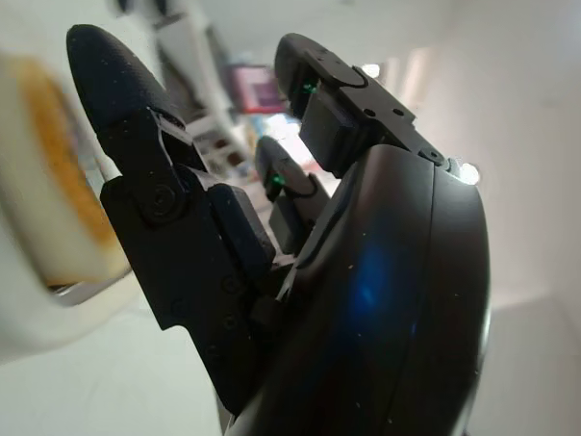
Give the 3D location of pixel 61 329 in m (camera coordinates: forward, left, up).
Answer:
(0.142, 0.115, -0.056)

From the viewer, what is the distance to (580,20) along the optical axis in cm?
210.6

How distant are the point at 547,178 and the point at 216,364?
3.531m

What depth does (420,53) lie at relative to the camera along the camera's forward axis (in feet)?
11.186

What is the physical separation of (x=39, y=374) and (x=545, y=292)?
12.573 feet

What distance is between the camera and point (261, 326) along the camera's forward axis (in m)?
0.068

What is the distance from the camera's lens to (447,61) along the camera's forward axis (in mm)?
3207

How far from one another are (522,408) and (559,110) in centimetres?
254.2

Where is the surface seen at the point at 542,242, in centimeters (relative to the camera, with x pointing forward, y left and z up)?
(281.8, -242.8, -23.2)

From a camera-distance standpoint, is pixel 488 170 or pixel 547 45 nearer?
pixel 547 45

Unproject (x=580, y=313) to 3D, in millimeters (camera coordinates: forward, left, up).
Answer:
(2633, -2646, -870)

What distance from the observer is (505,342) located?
2698mm

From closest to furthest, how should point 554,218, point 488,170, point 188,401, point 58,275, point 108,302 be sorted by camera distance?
1. point 58,275
2. point 108,302
3. point 188,401
4. point 554,218
5. point 488,170

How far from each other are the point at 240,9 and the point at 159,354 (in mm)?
3225

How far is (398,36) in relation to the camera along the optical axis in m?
3.212

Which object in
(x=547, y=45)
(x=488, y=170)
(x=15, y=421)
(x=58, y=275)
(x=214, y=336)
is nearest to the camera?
(x=214, y=336)

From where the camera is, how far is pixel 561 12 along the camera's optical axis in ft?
7.217

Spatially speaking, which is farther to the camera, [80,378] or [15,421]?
[80,378]

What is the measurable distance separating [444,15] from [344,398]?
161.18 inches

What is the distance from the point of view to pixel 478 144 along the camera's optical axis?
3159 mm

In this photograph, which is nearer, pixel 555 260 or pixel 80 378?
pixel 80 378

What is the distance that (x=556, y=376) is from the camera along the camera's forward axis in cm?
253.3

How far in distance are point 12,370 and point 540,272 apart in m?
3.802
